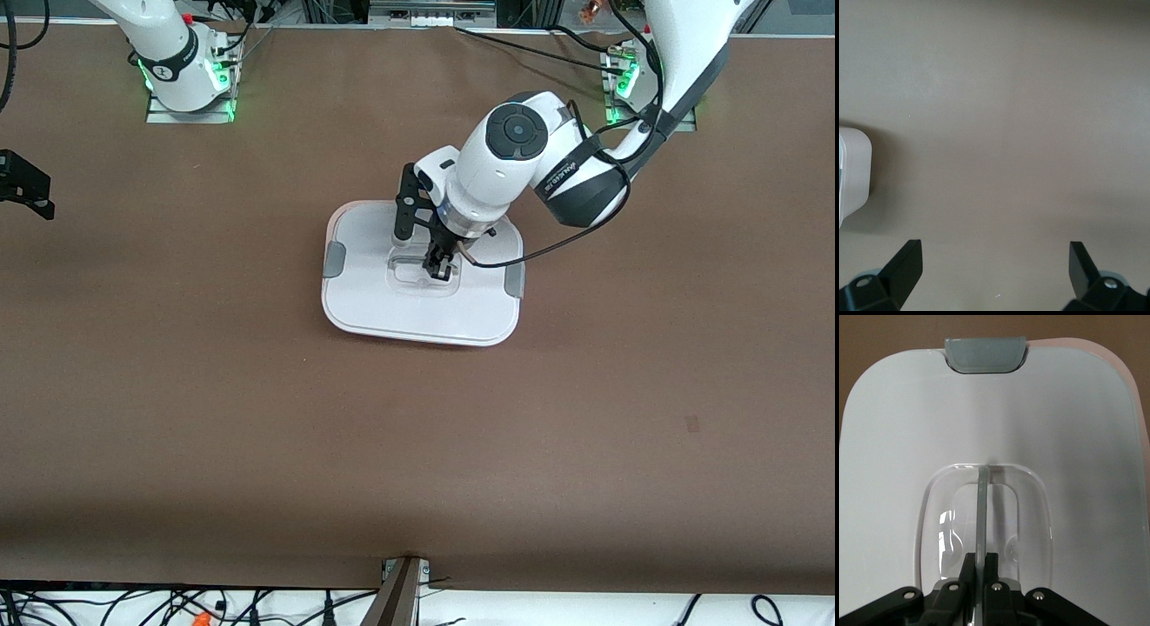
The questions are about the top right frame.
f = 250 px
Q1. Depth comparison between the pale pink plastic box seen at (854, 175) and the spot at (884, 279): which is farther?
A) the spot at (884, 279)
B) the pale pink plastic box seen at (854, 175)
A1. B

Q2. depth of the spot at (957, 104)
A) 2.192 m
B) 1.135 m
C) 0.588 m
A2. C

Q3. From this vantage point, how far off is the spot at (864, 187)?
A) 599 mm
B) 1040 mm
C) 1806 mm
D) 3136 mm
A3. A

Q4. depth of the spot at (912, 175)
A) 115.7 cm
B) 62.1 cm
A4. B

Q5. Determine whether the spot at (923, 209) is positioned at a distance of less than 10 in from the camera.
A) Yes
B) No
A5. B

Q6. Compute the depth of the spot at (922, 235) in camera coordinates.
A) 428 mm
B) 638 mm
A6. B

